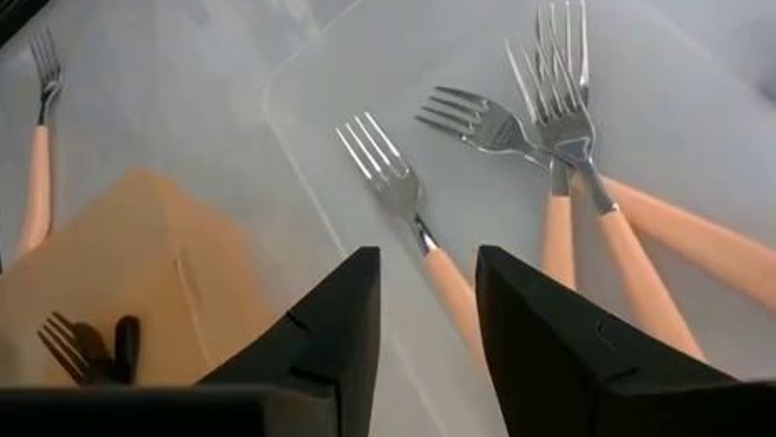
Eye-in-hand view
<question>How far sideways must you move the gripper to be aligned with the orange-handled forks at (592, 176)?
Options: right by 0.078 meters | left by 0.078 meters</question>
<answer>right by 0.078 meters</answer>
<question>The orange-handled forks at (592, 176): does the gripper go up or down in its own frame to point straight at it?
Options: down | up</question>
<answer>down</answer>
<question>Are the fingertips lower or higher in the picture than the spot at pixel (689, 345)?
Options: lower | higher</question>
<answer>higher</answer>
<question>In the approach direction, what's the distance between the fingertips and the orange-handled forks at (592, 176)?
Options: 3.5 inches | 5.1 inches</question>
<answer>5.1 inches</answer>
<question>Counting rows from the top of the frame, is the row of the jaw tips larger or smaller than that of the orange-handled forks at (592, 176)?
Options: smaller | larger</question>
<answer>larger</answer>
